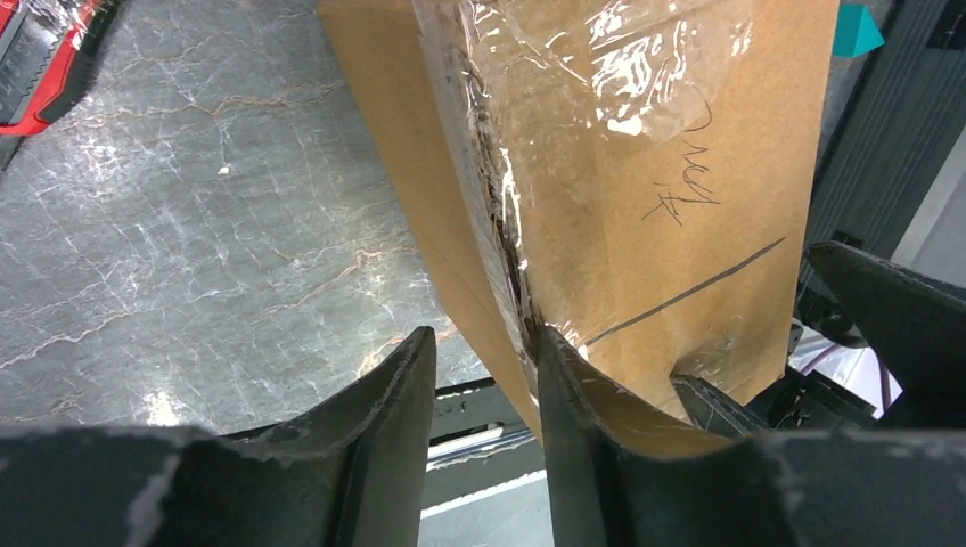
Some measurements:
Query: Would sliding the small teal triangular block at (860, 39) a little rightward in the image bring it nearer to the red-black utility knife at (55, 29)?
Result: No.
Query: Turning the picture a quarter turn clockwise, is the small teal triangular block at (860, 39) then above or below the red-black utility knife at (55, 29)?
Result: Below.
